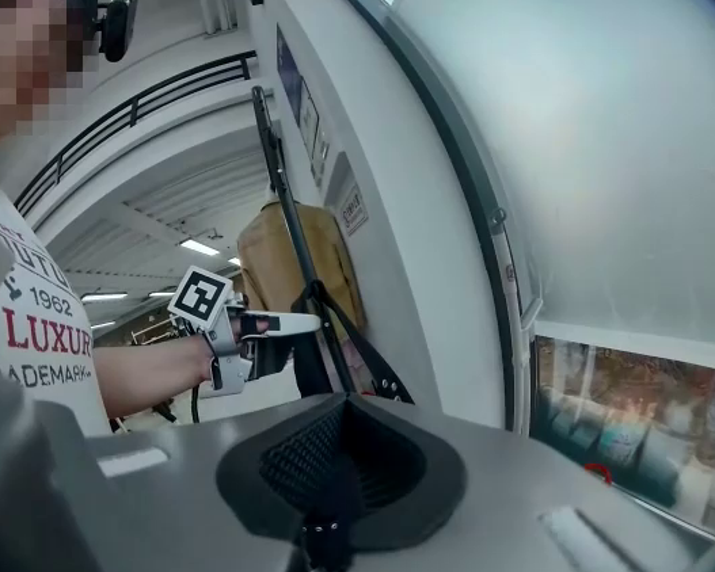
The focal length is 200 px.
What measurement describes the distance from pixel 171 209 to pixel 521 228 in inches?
138.68

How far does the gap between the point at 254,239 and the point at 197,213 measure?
108.09 inches

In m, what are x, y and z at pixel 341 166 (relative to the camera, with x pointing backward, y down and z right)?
(-0.581, -0.370, -0.049)

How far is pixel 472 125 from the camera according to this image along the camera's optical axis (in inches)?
17.86

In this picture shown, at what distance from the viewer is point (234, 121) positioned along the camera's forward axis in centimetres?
126.7

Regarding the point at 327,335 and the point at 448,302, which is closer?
the point at 327,335

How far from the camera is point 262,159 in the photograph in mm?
2168

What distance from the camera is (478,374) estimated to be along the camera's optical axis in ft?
1.687

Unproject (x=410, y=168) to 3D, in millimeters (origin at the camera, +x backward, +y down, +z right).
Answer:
(-454, -285, 128)

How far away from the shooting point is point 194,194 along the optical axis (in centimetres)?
214.1

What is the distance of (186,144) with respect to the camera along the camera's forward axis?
3.849ft

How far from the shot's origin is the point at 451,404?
0.487m

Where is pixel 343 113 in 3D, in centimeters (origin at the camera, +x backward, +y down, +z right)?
(-41.8, -42.3, -3.1)

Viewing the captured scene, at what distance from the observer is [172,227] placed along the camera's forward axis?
2.519 m

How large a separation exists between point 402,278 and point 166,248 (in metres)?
4.568

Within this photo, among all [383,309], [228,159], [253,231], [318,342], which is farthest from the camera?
[228,159]

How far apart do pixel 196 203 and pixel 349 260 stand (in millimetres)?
2849

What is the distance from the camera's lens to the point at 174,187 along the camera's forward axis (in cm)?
179.8

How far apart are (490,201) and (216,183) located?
9.731 feet

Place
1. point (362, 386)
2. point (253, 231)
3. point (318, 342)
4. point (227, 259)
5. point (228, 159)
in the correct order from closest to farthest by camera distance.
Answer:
1. point (318, 342)
2. point (253, 231)
3. point (362, 386)
4. point (228, 159)
5. point (227, 259)

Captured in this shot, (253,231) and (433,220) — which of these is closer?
(433,220)

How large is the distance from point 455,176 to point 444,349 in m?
0.457

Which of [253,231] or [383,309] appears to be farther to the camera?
[253,231]
